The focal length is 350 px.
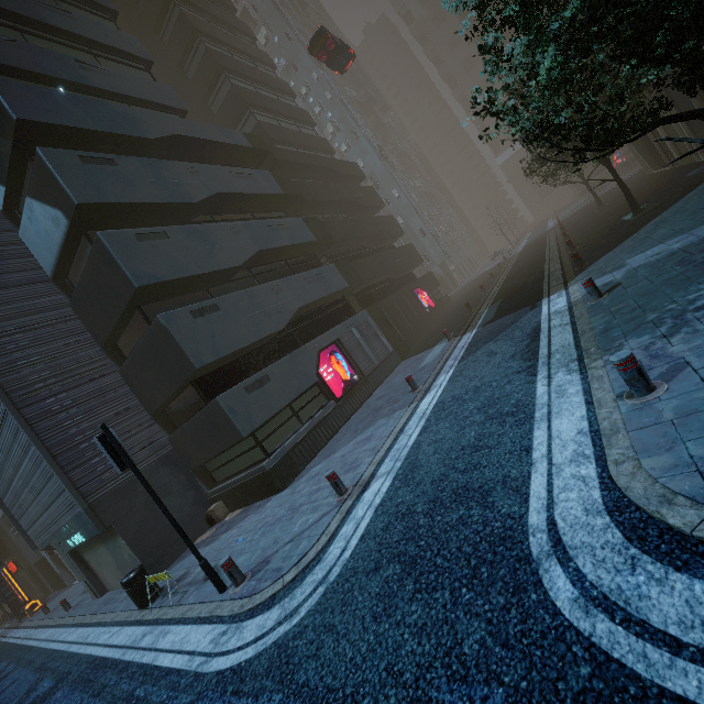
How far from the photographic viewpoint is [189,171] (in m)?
14.5

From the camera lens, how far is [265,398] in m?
11.8

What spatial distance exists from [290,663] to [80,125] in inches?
626

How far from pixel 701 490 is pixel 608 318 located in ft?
16.6

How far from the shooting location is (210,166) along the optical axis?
15.6 meters

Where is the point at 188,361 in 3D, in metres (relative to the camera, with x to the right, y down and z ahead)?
(-4.93, 0.28, 10.62)

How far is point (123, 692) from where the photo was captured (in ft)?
19.3

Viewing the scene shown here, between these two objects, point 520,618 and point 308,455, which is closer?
point 520,618

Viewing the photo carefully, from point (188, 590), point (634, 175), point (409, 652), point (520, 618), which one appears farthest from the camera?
point (634, 175)

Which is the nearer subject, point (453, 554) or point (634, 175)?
point (453, 554)

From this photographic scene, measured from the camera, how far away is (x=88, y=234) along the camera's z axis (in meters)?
11.5

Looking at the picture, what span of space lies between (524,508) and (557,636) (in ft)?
4.71

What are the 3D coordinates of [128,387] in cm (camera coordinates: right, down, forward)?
(-813, 130, 1279)

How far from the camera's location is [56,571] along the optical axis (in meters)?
22.4

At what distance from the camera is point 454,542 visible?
4.11 meters

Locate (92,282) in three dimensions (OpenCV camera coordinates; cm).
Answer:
(-846, -228, 1149)

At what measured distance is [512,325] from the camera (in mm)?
11500

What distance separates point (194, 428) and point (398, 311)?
14.8 m

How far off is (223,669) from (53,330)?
12218 millimetres

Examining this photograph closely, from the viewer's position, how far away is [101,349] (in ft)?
41.9

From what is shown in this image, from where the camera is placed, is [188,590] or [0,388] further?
[0,388]

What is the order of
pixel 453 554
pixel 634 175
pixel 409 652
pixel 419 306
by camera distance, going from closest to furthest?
1. pixel 409 652
2. pixel 453 554
3. pixel 419 306
4. pixel 634 175

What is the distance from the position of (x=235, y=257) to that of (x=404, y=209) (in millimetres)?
36690
